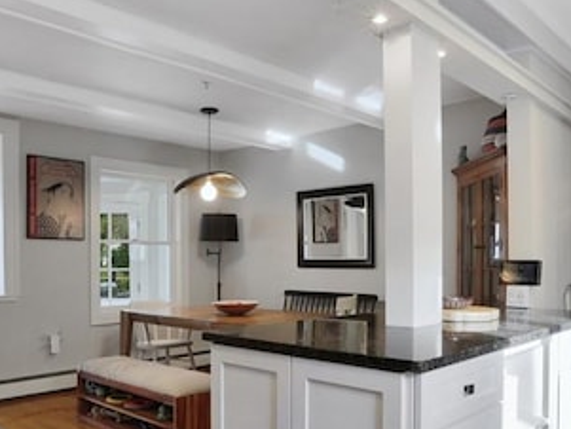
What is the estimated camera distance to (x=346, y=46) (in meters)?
3.50

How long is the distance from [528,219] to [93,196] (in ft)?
12.7

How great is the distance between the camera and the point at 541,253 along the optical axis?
10.5 feet

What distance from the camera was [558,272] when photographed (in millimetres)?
3384

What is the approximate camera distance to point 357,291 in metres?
5.14

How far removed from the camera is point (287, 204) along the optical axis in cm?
576

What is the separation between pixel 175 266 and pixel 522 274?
401 cm

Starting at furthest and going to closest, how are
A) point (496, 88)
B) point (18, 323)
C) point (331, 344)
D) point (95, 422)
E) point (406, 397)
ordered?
point (18, 323), point (95, 422), point (496, 88), point (331, 344), point (406, 397)

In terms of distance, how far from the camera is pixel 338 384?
1550mm

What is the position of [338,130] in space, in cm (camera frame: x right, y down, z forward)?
(50, -77, 539)

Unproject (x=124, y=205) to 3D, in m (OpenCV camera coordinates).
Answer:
(-1.68, -0.07, 5.88)

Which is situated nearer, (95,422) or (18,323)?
(95,422)

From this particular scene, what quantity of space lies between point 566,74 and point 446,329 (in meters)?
2.16

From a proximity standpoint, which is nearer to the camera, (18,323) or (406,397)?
(406,397)

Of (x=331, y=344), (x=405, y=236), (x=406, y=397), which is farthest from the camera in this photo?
(x=405, y=236)

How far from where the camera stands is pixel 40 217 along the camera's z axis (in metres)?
4.95

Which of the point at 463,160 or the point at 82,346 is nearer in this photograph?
the point at 463,160

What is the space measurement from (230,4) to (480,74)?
51.2 inches

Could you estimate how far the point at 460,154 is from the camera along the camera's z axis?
442 cm

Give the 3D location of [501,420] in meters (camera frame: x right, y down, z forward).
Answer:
(0.74, 0.71, 1.85)

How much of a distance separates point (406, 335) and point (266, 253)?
4.01 meters

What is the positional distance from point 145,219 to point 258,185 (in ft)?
4.18

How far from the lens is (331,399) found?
1.57 meters
